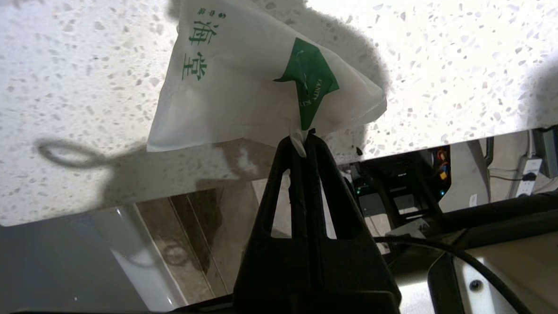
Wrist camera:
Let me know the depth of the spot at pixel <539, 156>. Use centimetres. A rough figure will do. 112 centimetres
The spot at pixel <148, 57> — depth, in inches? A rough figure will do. 6 inches
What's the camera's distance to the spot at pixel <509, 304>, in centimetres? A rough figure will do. 24 centimetres
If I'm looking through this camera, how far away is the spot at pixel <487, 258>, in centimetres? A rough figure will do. 26 centimetres
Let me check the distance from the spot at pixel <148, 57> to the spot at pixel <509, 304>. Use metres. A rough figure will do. 0.31 metres
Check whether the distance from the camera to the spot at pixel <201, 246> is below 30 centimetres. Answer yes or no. No
